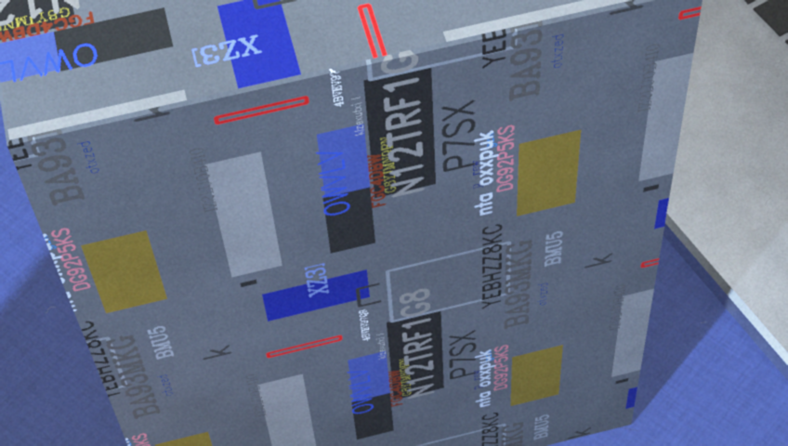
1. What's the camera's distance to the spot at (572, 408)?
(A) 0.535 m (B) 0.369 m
(A) 0.535 m
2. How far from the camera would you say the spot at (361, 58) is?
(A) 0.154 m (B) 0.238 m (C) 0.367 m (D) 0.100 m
(C) 0.367 m
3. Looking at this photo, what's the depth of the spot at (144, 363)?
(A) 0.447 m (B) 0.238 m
(A) 0.447 m
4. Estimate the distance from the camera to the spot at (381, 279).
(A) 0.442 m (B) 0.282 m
(A) 0.442 m
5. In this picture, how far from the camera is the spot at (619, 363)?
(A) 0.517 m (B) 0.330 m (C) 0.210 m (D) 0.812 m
(A) 0.517 m
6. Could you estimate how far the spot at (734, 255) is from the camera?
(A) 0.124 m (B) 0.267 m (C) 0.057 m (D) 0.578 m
(D) 0.578 m
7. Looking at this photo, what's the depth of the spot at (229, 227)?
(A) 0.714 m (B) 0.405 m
(B) 0.405 m
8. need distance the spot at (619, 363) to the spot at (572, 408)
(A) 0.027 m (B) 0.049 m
(A) 0.027 m
